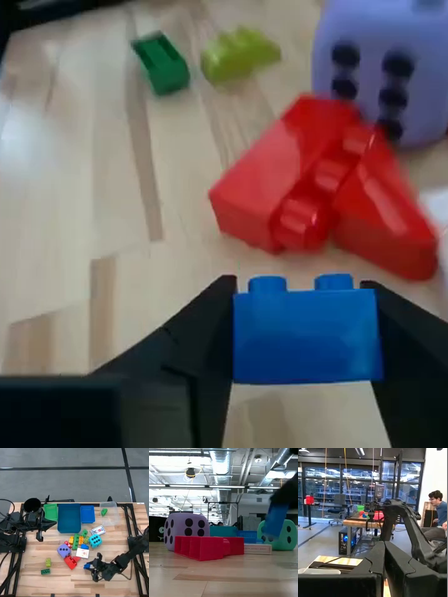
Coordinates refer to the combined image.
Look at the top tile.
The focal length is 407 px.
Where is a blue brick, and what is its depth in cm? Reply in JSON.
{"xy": [306, 327], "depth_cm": 8.6}
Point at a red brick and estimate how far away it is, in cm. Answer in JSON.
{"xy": [316, 193], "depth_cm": 20.9}
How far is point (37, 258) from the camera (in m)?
0.240
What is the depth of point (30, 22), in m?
0.466
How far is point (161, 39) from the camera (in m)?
0.347
